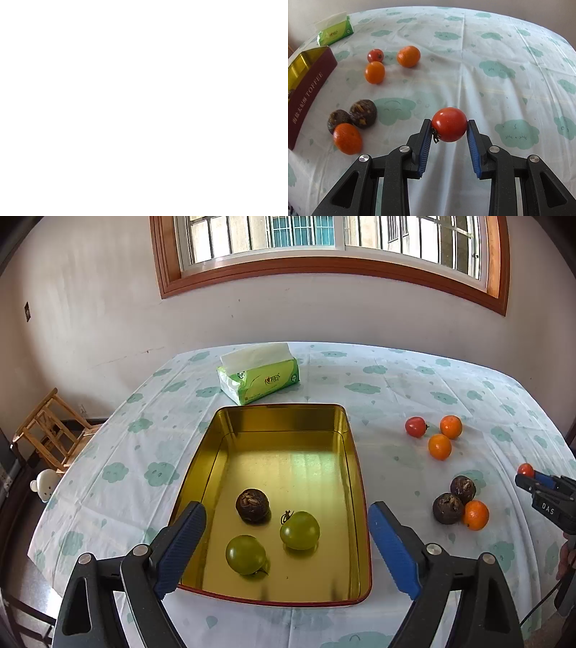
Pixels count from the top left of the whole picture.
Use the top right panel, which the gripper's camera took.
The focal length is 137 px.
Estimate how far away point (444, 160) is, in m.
0.14
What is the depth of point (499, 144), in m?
0.15
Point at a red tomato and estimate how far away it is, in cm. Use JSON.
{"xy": [449, 124], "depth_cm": 10.5}
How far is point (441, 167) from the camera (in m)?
0.13
